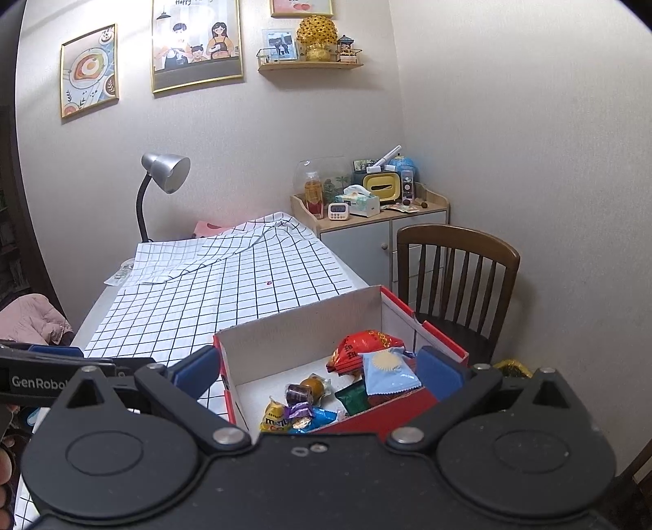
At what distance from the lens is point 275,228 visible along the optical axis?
1089mm

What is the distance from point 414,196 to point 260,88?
0.833 meters

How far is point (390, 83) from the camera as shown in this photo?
1.229m

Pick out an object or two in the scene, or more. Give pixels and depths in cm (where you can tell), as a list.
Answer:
- red cardboard box (442, 346)
- yellow candy pack (275, 418): 36.2 cm
- light blue packet (389, 373): 32.7 cm
- orange-red bag (362, 346)

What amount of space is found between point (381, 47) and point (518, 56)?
0.756m

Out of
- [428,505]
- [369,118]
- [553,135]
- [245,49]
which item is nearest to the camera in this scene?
[428,505]

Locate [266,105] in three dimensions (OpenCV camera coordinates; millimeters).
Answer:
(-228, -731, 1123)

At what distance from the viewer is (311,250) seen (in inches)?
37.96

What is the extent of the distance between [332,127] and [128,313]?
3.628 ft

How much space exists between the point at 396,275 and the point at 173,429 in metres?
1.233

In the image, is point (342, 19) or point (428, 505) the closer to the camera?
point (428, 505)

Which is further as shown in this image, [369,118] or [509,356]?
[369,118]

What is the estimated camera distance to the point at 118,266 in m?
1.162

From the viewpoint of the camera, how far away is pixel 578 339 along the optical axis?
0.689 meters

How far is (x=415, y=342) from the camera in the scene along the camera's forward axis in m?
0.422

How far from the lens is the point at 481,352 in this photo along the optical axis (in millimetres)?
873

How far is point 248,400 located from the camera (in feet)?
1.419

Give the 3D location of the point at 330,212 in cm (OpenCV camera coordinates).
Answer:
(3.7, -24.9, 112.7)
